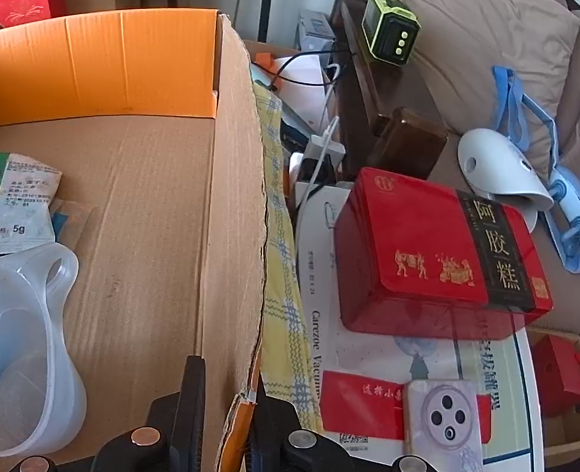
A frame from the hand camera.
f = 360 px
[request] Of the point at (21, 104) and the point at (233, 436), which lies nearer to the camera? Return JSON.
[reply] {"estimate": "point at (233, 436)"}
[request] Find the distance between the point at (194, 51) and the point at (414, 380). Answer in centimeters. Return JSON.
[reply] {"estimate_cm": 30.9}
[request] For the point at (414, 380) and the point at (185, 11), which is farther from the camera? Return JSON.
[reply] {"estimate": "point at (414, 380)"}
